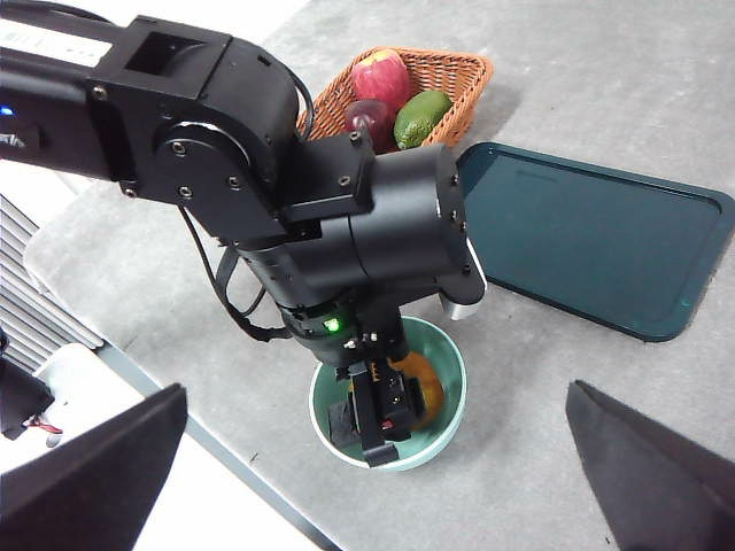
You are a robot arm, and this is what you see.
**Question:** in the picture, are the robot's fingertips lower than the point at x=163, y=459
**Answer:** no

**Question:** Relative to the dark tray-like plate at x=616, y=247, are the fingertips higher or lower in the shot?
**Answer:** lower

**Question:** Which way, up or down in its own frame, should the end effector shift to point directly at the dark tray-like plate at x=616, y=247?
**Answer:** down

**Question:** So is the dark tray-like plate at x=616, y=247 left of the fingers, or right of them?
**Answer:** right

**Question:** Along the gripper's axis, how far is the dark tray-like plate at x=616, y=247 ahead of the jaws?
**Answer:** 12.8 inches

